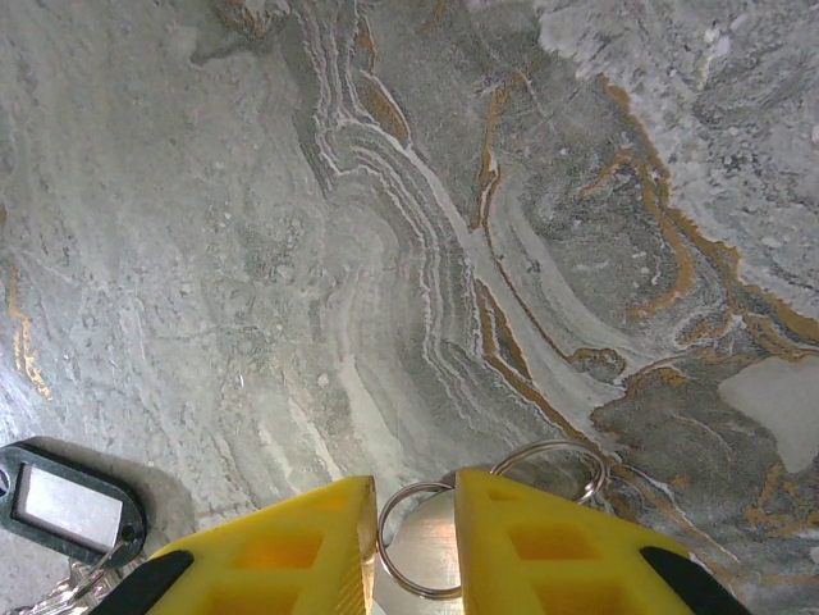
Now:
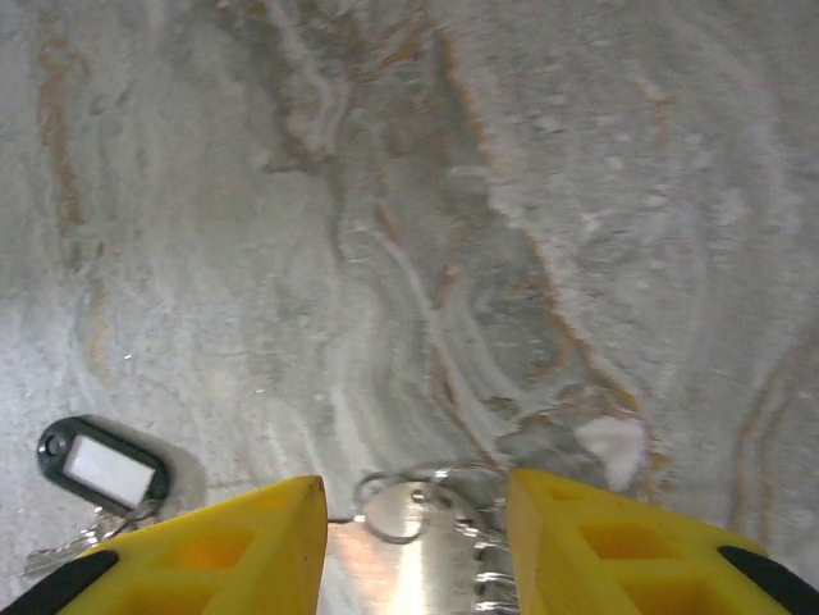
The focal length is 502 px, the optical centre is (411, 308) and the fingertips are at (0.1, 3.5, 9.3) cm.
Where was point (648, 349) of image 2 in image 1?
out of view
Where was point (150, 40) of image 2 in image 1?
out of view
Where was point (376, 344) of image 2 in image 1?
[394, 292]
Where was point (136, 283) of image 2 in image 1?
[56, 256]
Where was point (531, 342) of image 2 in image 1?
[633, 257]
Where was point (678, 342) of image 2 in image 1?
out of view
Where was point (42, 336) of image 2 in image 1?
out of view
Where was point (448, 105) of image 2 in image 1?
out of view
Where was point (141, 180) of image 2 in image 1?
[32, 107]
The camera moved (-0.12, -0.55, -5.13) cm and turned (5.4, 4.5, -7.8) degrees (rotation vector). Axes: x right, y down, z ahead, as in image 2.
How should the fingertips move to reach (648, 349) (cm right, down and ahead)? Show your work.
Same point in image 1: out of view, so can't triangulate
Depth ≈ 14.3 cm
Right of the camera = (x - centre x) · depth / focal length = (648 - 411) · 14.3 / 502 = 6.8 cm
Down from the camera = (y - centre y) · depth / focal length = (349 - 308) · 14.3 / 502 = 1.2 cm
From the fingertips = (right, down, depth) - fingertips = (6.8, 1.2, 14.3) - (0.1, 3.5, 9.3) = (6.7, -2.3, 5.0) cm
If I closed now, would that point be between the fingertips? no
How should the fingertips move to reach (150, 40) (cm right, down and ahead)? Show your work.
Same point in image 1: out of view, so can't triangulate
Depth ≈ 16.1 cm
Right of the camera ≈ -8.5 cm
Down from the camera ≈ -8.7 cm
From the fingertips = (right, down, depth) - fingertips = (-8.5, -8.7, 16.1) - (0.1, 3.5, 9.3) = (-8.6, -12.2, 6.8) cm
If I closed now, would that point be between the fingertips? no
